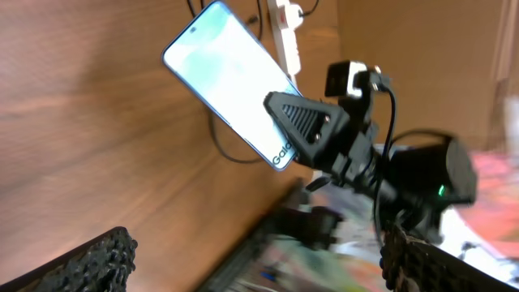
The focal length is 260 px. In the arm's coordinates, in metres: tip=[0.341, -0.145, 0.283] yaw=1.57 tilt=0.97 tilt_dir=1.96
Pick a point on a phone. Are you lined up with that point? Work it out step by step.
Phone: pixel (216, 57)
Spot straight below the gripper: (27, 153)
Offset right in the image ≈ 0.094 m
Offset up in the image ≈ 0.090 m
Image right, in the arm's axes = (cos(yaw), sin(yaw)) = (cos(1.57), sin(1.57)) = (0.001, 1.000)
Image up, in the arm's axes = (-sin(yaw), cos(yaw)) = (-1.000, 0.001)
Move = offset right * image right + offset up * image up = 0.094 * (0.001, 1.000) + 0.090 * (-1.000, 0.001) = (-0.090, 0.094) m
New position = tip + move = (0.341, -0.145) + (-0.090, 0.094) = (0.251, -0.051) m
Length of the move = sqrt((-0.090)^2 + 0.094^2) = 0.130 m
Lined up (within 0.02 m)? 0.130 >= 0.02, so no
